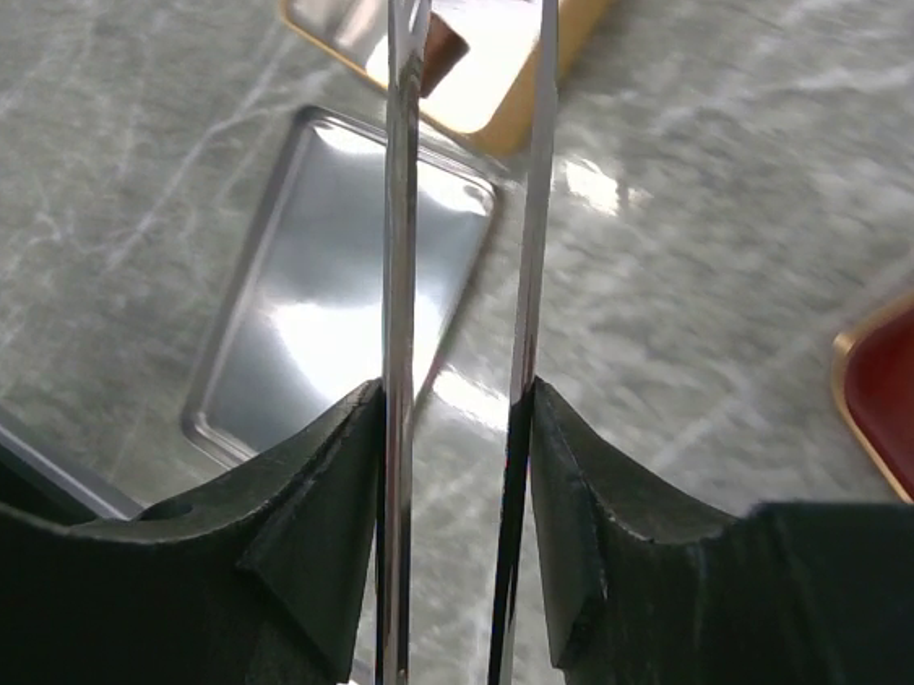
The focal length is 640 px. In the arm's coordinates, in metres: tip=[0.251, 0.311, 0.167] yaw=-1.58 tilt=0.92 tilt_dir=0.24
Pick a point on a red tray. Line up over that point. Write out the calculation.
Red tray: at (911, 366)
Where the gripper would land: (574, 359)
Gap right in the image: about 0.136 m
Gap up in the image: about -0.001 m
Image right, in the arm's axes = (cos(yaw), sin(yaw)) = (cos(-1.58), sin(-1.58)) = (-0.009, -1.000)
Image up, in the arm's axes = (-sin(yaw), cos(yaw)) = (1.000, -0.009)
Move = gap right * image right + gap up * image up = 0.136 * (-0.009, -1.000) + (-0.001) * (1.000, -0.009) = (-0.002, -0.136) m
Goal = tip + move = (0.251, 0.311) + (-0.002, -0.136) = (0.249, 0.175) m
Length of the move = sqrt((-0.002)^2 + (-0.136)^2) = 0.136 m
Lined up already (within 0.02 m)? 0.136 >= 0.02, so no
